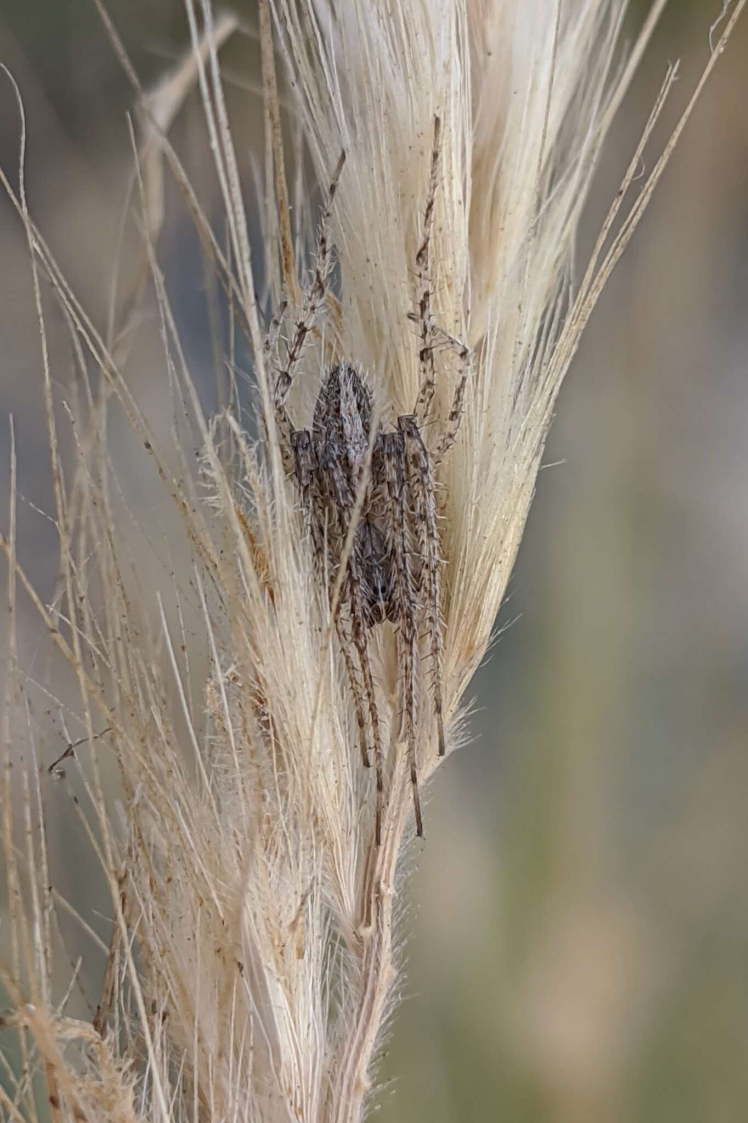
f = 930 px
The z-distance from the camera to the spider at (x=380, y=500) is 4 centimeters.
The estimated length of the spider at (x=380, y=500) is 3 centimeters.
